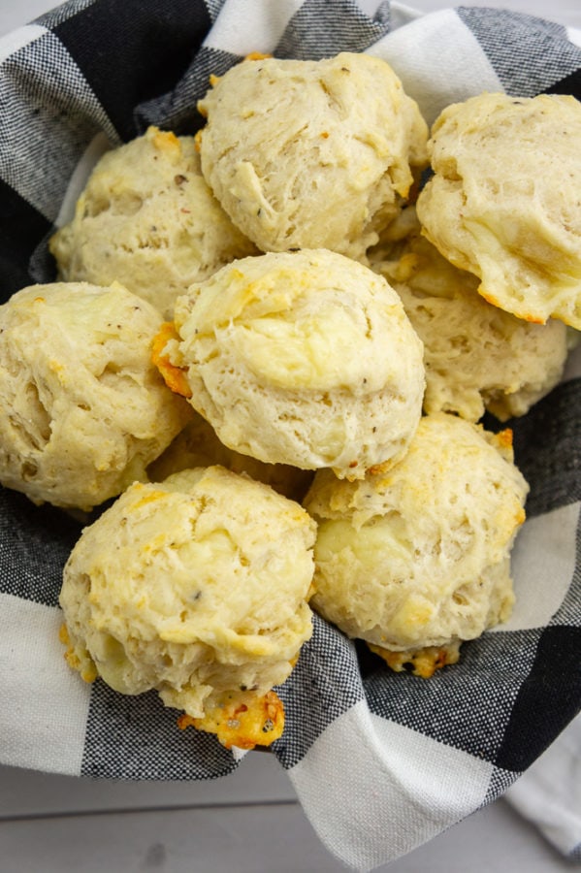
From the viewpoint of this photo, the biscuit seen at (192, 594) is 28.3 cm away.
From the viewpoint of this photo, the spot at pixel (236, 659) is 28.4 cm away.
From the viewpoint of this photo, the spot at pixel (177, 1) is 35.3 cm away.
From the viewpoint of this photo, the spot at pixel (445, 671) is 33.6 cm away.
